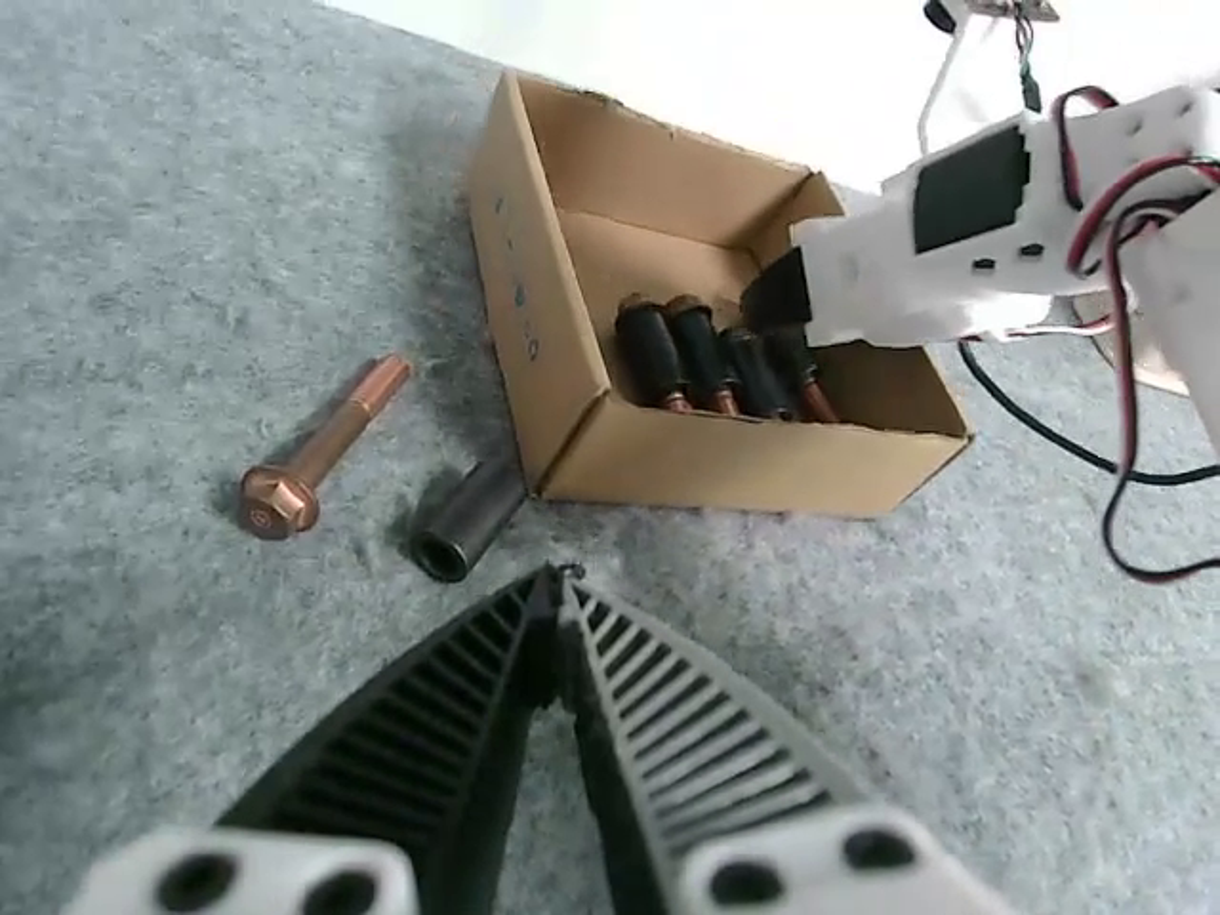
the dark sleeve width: 1.9 centimetres
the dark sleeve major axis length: 4.1 centimetres
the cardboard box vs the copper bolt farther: the cardboard box
